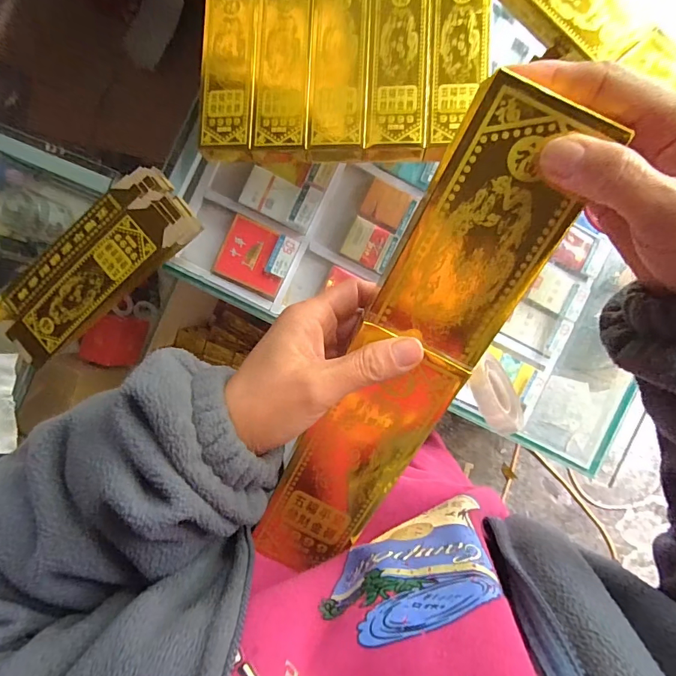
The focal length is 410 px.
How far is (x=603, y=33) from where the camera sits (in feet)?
1.337

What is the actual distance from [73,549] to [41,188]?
0.785m

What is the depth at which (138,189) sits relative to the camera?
455mm

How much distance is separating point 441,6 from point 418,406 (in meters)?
0.436

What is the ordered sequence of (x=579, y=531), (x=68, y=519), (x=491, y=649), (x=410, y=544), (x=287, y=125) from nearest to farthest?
(x=491, y=649)
(x=68, y=519)
(x=410, y=544)
(x=287, y=125)
(x=579, y=531)

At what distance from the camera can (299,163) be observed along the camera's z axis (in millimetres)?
520

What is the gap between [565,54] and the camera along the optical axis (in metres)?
0.433

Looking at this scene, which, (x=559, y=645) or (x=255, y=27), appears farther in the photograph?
(x=255, y=27)

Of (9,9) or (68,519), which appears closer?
(68,519)

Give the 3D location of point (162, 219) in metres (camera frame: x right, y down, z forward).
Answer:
(-0.197, -0.133, 0.447)

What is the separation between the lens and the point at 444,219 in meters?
0.196

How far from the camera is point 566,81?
0.593 feet

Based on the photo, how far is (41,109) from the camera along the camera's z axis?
128.1 cm

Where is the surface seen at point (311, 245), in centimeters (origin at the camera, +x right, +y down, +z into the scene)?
(-3.7, -12.5, 54.6)

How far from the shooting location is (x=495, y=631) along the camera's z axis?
185 mm

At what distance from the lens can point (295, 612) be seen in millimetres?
211

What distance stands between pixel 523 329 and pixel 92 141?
1469mm

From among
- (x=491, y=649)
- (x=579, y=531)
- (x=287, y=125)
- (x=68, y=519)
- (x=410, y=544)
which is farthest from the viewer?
(x=579, y=531)

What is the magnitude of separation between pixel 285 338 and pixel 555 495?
124.5 centimetres

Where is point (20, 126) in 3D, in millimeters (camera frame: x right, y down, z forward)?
(-1031, -686, 1272)

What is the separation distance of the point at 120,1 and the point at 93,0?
8.7 cm

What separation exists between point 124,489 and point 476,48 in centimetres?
50.1

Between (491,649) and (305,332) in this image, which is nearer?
(491,649)
